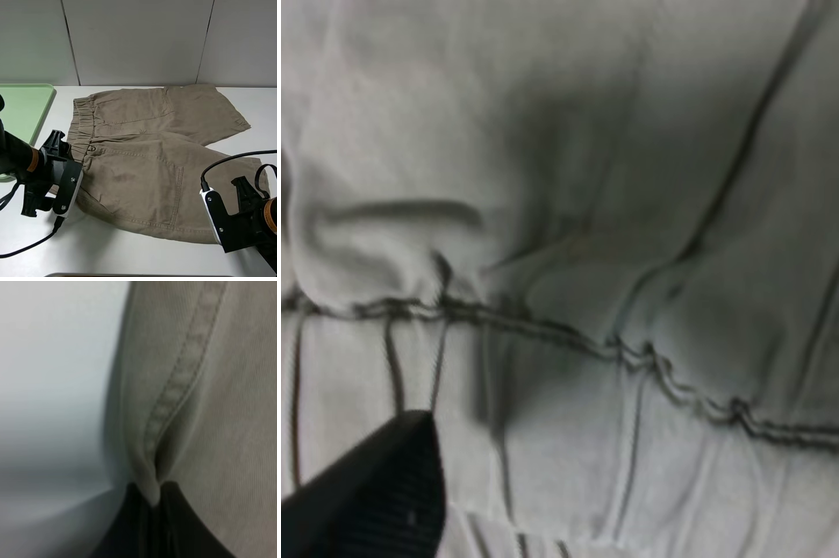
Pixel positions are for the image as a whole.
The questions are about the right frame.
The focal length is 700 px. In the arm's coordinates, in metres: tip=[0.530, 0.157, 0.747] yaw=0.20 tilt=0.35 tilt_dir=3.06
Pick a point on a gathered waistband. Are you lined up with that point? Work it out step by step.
Gathered waistband: pixel (629, 354)
Spot straight below the gripper: (678, 456)
Offset right in the image ~ -0.010 m
Offset up in the image ~ 0.018 m
Image right, in the arm's axes = (cos(yaw), sin(yaw)) = (cos(0.20), sin(0.20)) = (0.980, 0.199)
Image up, in the arm's axes = (-sin(yaw), cos(yaw)) = (-0.199, 0.980)
Move = offset right * image right + offset up * image up = -0.010 * (0.980, 0.199) + 0.018 * (-0.199, 0.980) = (-0.013, 0.016) m
New position = tip + move = (0.530, 0.157) + (-0.013, 0.016) = (0.517, 0.173) m
Length of the move = sqrt((-0.013)**2 + 0.016**2) = 0.021 m
Lined up (within 0.02 m)? 0.021 >= 0.02, so no
